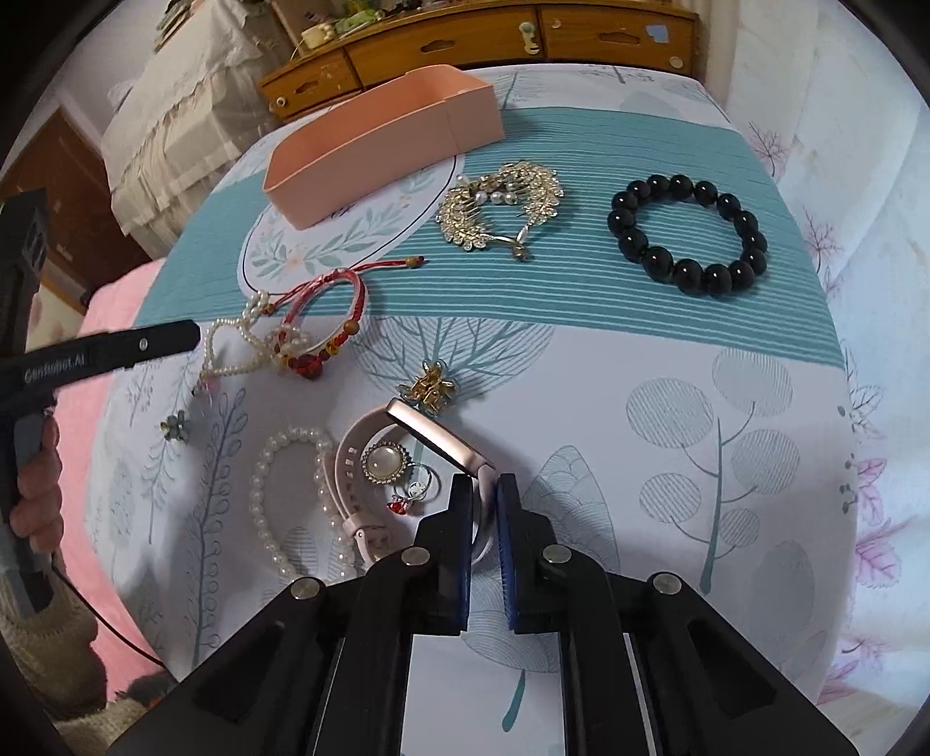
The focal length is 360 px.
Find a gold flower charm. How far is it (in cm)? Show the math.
Pixel: (430, 389)
Opposite edges: (418, 376), (446, 404)
Size in the image = √((446 - 418)² + (404 - 376)²) = 40 px
Physical size ≈ 1.6 cm
Distance = focal length · physical size / size in the image = 360 · 1.6 / 40 = 14.4 cm
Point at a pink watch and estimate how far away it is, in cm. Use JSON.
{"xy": [438, 435], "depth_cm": 12.9}
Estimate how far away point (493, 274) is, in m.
0.167
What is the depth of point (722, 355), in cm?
12.9
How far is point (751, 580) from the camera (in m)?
0.095
